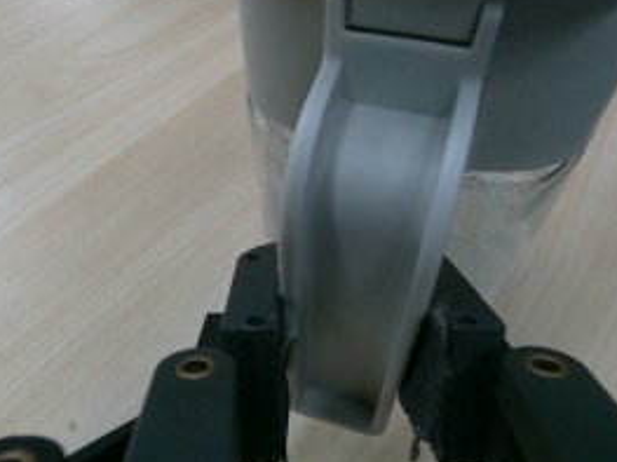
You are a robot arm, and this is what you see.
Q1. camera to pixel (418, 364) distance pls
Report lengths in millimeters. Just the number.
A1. 80

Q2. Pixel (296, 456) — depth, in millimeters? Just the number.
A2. 127

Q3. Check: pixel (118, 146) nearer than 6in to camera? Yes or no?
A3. no

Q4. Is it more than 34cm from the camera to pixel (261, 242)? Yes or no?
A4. no

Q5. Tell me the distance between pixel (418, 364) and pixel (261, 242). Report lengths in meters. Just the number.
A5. 0.096

